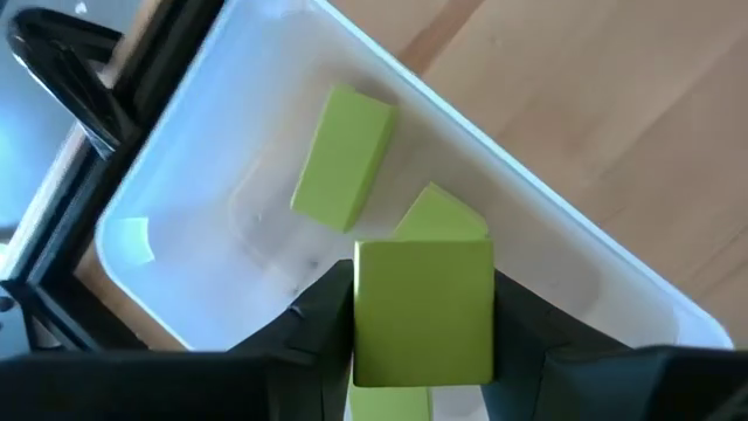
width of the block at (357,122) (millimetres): 31
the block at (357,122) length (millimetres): 59
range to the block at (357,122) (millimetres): 167
